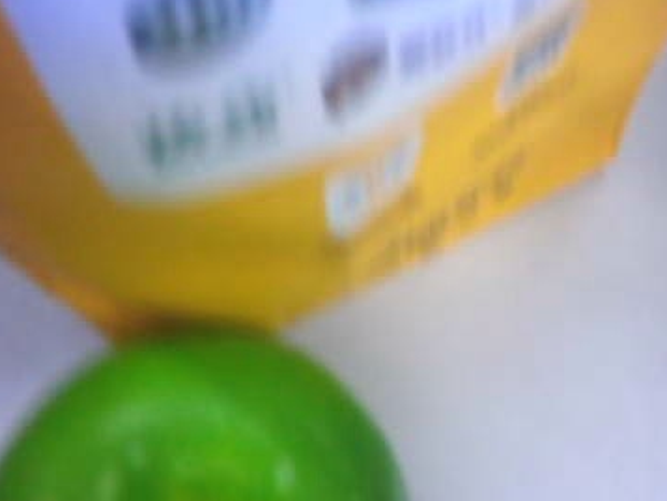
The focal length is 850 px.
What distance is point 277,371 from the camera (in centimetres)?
16.2

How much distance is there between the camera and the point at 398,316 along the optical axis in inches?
9.05

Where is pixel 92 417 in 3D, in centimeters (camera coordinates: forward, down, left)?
(15.3, 2.8, 4.1)

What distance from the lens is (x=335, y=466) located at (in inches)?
6.01

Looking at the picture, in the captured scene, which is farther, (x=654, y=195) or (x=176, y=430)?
(x=654, y=195)

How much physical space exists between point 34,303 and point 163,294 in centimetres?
8.2

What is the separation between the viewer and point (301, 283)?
0.559 feet

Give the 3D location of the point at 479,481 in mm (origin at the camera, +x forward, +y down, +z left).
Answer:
(213, 58, -37)

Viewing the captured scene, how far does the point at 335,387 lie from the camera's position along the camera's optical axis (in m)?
0.168

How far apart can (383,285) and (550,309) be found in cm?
4.7

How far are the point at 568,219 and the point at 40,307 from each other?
0.478 feet

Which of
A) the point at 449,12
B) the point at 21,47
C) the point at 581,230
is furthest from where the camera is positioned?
the point at 581,230

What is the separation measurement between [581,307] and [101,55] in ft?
0.572

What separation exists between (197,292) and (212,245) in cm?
2.2

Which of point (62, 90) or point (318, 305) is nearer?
point (62, 90)

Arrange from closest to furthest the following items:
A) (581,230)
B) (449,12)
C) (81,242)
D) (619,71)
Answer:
(449,12) → (81,242) → (619,71) → (581,230)

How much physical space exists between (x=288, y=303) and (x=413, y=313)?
0.058 m

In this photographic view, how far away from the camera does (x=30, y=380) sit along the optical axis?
0.220m

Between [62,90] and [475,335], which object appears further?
[475,335]

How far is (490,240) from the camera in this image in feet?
0.787

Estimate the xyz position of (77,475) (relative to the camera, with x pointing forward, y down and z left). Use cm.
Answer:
(14.8, 3.7, 4.1)

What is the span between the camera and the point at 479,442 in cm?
21.7

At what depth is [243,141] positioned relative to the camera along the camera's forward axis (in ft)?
0.370
